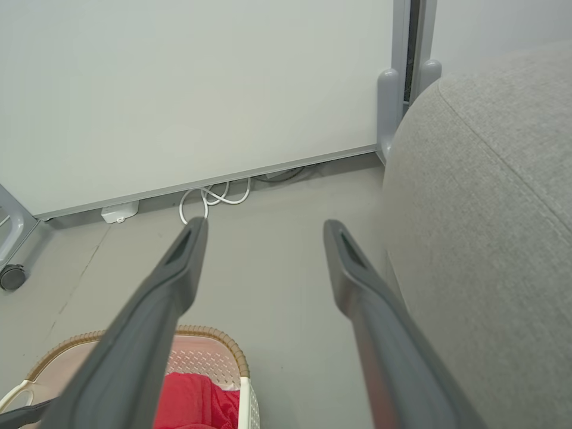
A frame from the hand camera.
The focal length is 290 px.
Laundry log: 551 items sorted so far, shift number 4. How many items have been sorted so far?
So far, 551 items have been sorted.
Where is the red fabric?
In the basket
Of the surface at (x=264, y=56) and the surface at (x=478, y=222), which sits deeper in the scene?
The surface at (x=264, y=56) is further away.
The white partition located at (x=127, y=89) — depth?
The depth is 55.0 centimetres.
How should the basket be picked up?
Grip its rim and keep it level
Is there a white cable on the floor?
Yes, a white cable is lying on the floor.
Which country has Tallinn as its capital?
Tallinn is the capital of Estonia.
